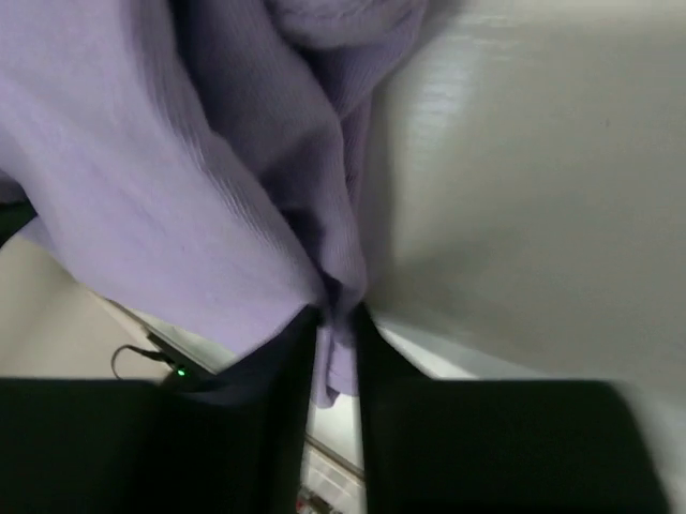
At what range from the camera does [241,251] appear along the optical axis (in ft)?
0.377

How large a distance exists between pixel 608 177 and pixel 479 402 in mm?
50

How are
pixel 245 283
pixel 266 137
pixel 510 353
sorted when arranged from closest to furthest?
pixel 266 137
pixel 510 353
pixel 245 283

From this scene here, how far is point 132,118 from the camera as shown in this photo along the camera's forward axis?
9.2 centimetres

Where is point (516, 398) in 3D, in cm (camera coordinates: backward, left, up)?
(-3.3, -1.3, -1.2)

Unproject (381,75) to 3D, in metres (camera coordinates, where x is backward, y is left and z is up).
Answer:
(-0.073, -0.005, 0.031)

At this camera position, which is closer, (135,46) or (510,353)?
(135,46)

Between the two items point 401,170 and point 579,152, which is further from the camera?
point 401,170

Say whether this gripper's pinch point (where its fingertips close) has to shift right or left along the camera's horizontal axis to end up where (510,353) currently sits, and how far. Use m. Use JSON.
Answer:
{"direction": "right", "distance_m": 0.049}

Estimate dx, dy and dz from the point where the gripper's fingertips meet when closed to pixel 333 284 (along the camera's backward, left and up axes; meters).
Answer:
(0.033, -0.001, 0.011)

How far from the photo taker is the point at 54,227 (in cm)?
20.1

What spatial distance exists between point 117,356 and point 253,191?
0.829m

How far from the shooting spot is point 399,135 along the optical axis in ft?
0.276

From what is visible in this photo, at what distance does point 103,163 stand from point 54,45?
3.9 cm

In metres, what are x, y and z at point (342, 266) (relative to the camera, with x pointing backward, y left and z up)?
(-0.109, 0.003, -0.003)

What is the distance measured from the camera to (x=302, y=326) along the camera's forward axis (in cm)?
11.6

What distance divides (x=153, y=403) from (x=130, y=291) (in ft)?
0.634

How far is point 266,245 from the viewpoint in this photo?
105mm

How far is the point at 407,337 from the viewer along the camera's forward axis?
0.143m

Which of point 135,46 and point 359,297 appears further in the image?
point 359,297

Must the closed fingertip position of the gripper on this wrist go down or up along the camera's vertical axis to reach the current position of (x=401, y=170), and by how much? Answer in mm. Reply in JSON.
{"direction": "up", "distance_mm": 37}

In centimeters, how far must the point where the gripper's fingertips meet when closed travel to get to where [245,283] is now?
3.3

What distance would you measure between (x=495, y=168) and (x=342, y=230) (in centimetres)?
3.9

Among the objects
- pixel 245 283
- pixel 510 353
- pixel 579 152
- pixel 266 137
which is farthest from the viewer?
pixel 245 283

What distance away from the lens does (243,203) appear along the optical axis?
9.6cm

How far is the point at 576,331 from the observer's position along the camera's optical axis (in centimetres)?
9.3

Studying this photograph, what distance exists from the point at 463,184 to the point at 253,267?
6.5cm
